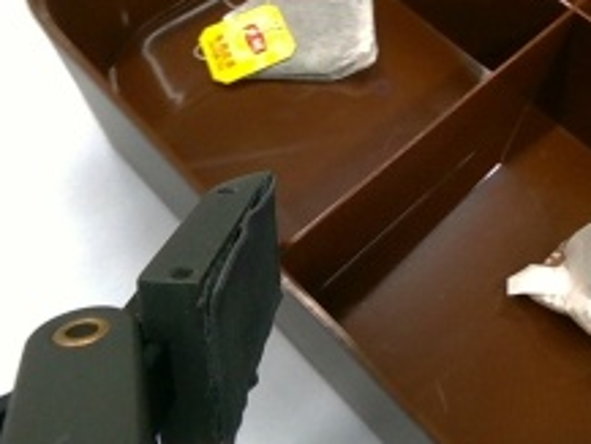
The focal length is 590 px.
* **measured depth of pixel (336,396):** 0.175 metres
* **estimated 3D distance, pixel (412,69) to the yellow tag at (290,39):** 0.048 metres
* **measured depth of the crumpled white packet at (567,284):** 0.168 metres
